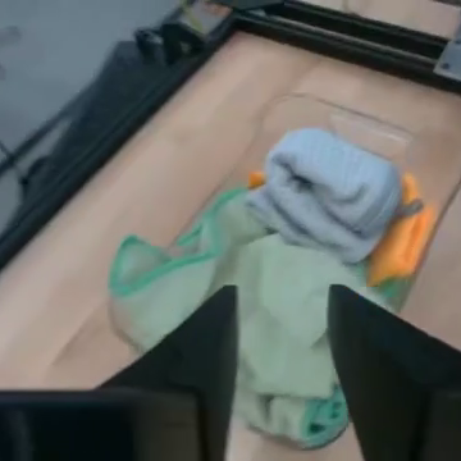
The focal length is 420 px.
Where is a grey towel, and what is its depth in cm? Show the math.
Pixel: (327, 200)
Endpoints: (266, 167), (387, 225)
Size in pixels = √((387 − 266)² + (225 − 167)²) = 134 px
Physical size ≈ 9.6 cm
Distance = focal length × physical size ÷ size in pixels = 420 × 9.6 ÷ 134 = 30.1 cm
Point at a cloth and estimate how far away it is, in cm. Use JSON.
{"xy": [227, 254], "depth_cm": 29.6}
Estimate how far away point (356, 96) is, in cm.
49.7
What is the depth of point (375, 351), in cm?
7.8
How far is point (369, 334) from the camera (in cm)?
8.1
